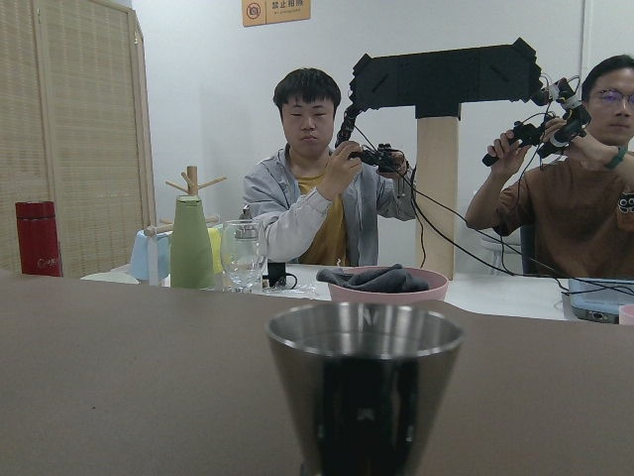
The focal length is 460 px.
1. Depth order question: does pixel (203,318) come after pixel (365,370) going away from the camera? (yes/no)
Yes
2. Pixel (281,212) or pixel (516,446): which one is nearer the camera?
Pixel (516,446)
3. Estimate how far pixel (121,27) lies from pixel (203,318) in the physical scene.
Around 173.0 centimeters
